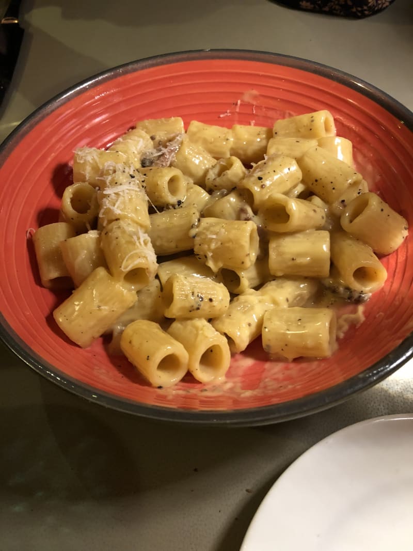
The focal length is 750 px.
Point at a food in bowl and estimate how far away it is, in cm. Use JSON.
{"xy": [217, 245], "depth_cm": 33.2}
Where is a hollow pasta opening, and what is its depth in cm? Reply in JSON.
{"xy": [211, 362], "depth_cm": 32.2}
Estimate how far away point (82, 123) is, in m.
0.386
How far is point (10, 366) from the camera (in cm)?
34.0
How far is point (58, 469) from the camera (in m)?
0.311
